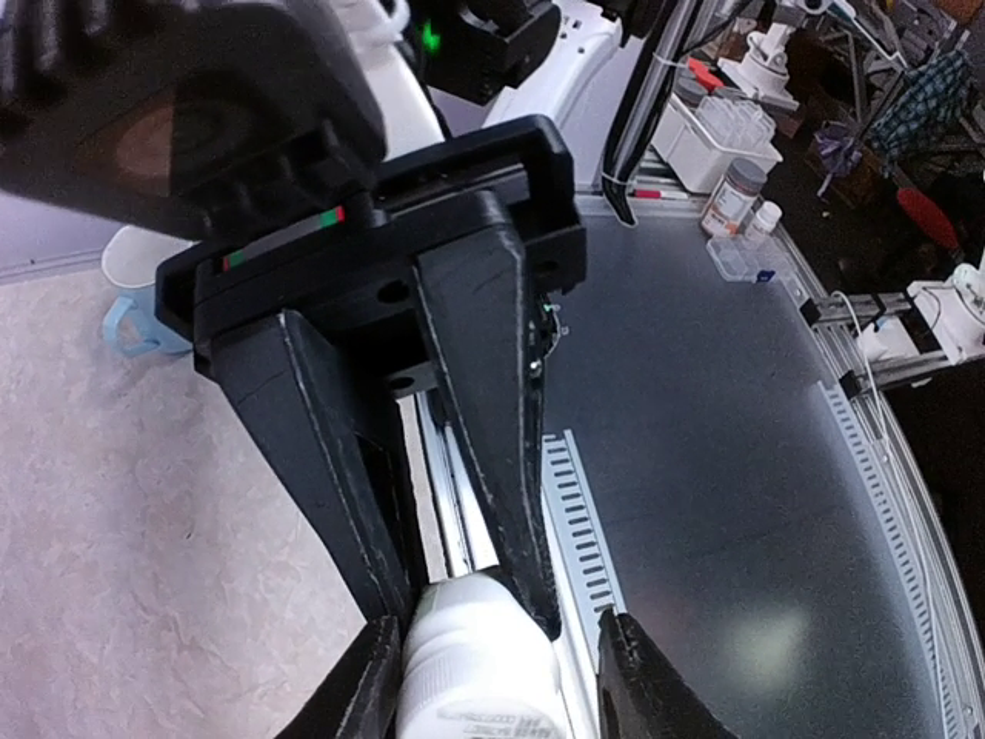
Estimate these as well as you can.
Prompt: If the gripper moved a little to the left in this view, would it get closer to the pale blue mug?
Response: Yes

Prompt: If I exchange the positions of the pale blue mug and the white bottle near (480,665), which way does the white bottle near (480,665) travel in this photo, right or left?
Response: Left

